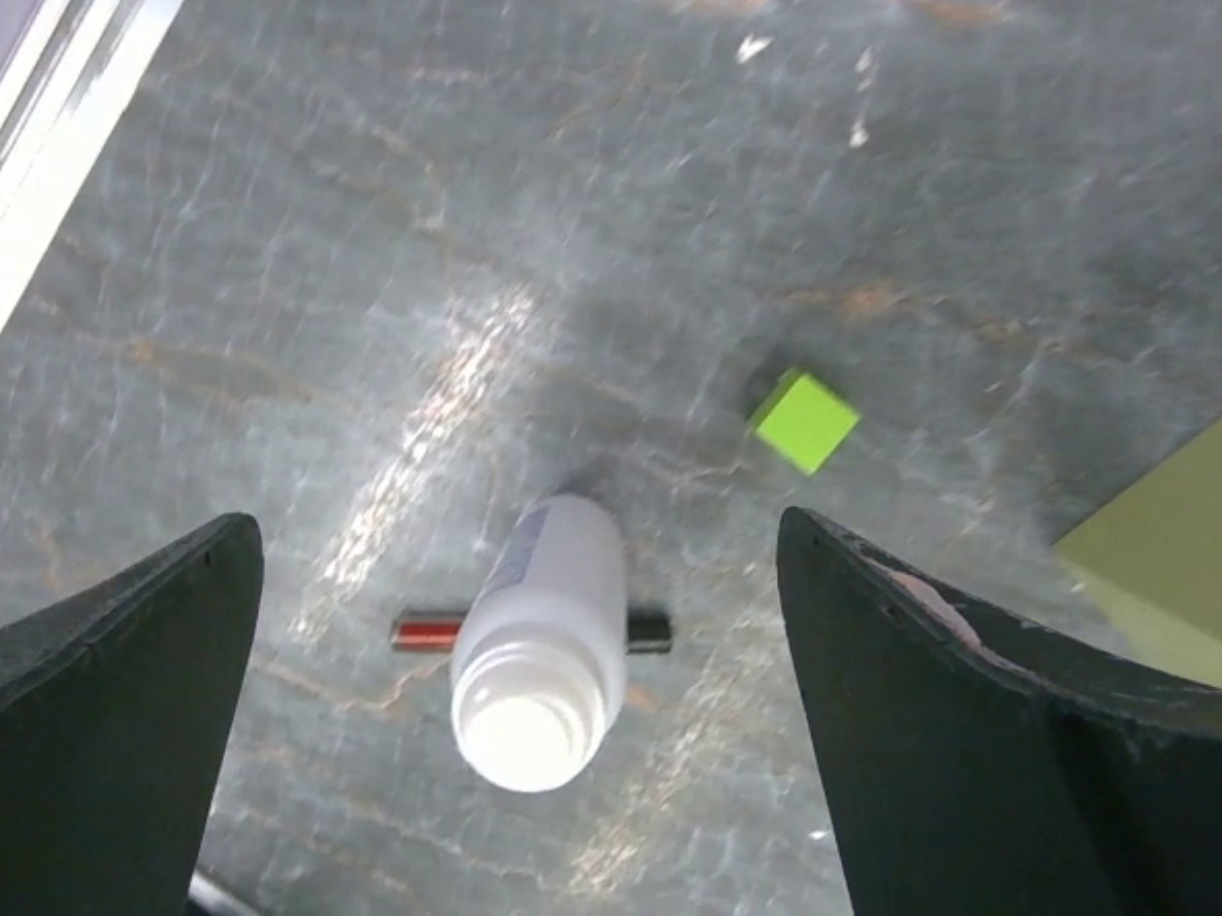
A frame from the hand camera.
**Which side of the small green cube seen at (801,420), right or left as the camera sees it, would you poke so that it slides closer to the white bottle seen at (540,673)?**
right

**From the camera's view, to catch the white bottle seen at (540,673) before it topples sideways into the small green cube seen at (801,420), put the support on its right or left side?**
right

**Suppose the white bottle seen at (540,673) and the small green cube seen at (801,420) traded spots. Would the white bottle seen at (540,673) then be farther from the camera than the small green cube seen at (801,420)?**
yes

